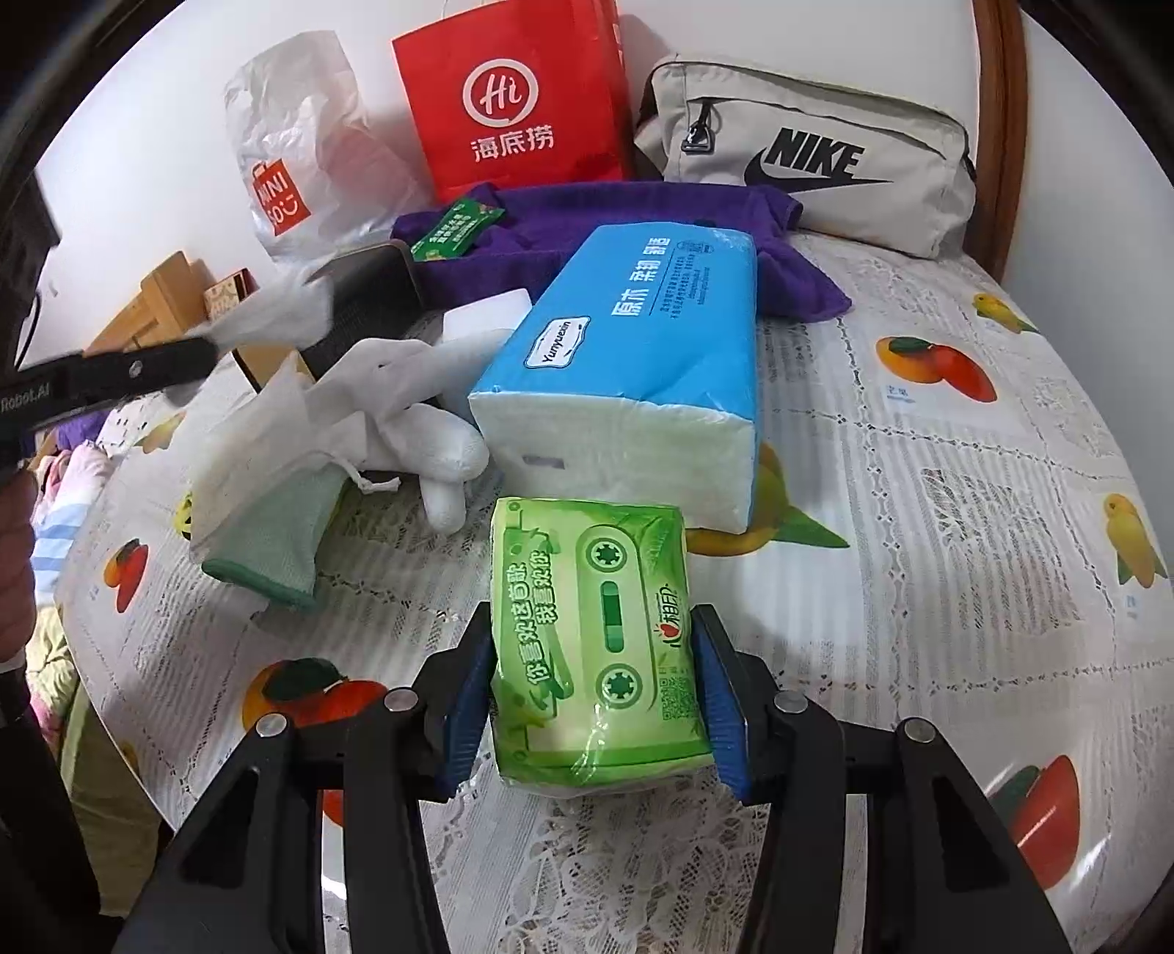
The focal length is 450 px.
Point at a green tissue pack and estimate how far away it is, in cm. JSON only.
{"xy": [595, 638], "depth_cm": 9.8}
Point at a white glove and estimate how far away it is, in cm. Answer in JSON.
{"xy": [412, 411], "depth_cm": 16.3}
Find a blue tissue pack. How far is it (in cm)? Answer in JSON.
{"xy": [646, 345], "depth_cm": 13.1}
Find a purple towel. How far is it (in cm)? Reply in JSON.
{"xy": [624, 213], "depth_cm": 37.8}
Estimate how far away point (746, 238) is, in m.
0.190
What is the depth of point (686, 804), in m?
0.100
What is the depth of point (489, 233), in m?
0.365
